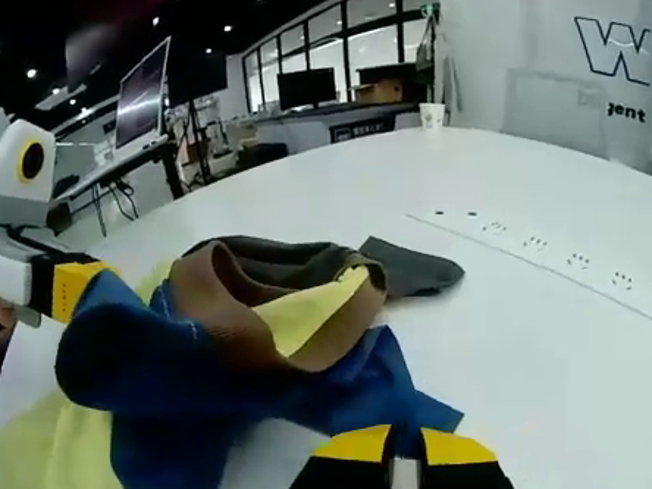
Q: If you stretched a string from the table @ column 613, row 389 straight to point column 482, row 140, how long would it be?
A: approximately 0.712 m
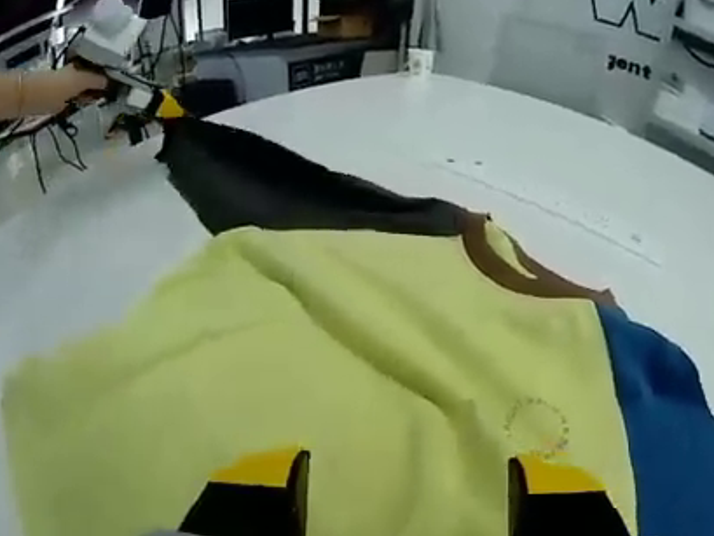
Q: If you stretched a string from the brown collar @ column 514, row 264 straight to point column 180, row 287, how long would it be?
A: approximately 0.246 m
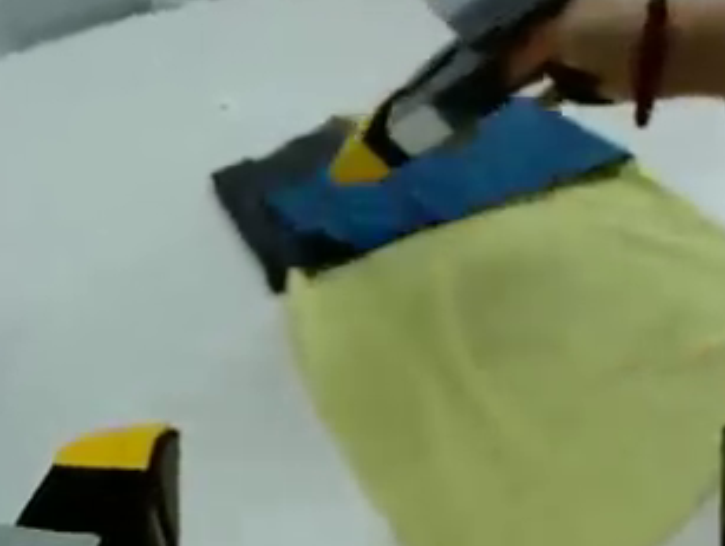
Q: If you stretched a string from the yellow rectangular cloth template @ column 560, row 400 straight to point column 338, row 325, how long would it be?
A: approximately 0.136 m
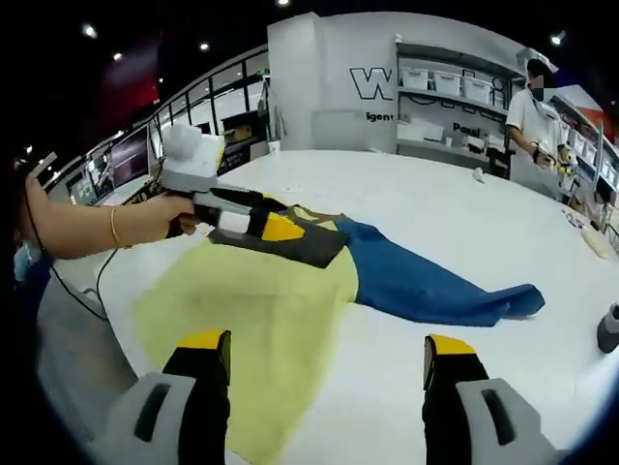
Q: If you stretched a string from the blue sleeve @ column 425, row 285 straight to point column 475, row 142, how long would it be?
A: approximately 2.358 m
